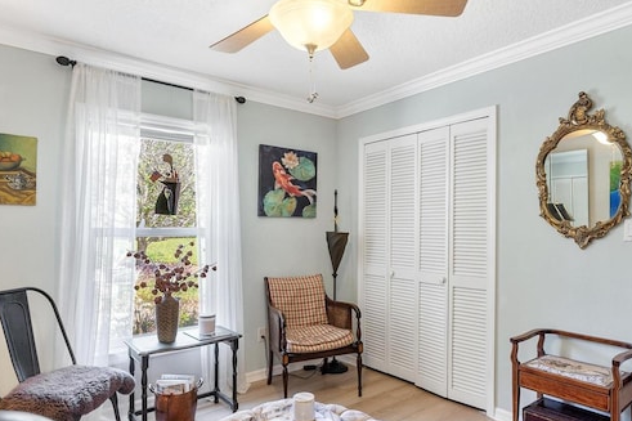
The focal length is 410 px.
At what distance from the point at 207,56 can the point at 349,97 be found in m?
1.38

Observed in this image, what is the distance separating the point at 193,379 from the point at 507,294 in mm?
2199

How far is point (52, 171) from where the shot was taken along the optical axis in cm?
267

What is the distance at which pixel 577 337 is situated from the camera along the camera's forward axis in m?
2.36

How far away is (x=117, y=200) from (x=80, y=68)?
87 centimetres

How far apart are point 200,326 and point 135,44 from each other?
1.92 meters

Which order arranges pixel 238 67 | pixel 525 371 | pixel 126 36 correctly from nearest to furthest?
pixel 525 371, pixel 126 36, pixel 238 67

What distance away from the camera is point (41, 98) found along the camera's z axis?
105 inches

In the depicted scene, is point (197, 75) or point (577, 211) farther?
point (197, 75)

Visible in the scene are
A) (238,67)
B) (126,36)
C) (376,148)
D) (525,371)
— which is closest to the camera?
(525,371)

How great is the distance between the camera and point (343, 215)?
4074mm

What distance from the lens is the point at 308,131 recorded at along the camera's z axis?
399cm

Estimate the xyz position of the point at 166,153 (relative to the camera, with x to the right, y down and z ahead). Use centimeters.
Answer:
(-114, -43, 321)

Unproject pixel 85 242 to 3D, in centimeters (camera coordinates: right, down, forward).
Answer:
(-148, 21, 268)

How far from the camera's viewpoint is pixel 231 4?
7.42 feet

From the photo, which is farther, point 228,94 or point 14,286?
point 228,94

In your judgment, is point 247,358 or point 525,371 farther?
point 247,358

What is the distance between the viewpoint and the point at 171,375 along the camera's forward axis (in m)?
2.86

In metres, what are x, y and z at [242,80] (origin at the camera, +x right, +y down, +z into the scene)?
(-0.59, -1.04, 3.40)

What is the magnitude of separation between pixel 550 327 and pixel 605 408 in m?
0.66

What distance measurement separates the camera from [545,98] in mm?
2616

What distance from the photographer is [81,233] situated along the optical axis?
2.67 meters

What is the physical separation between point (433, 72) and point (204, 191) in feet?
6.50
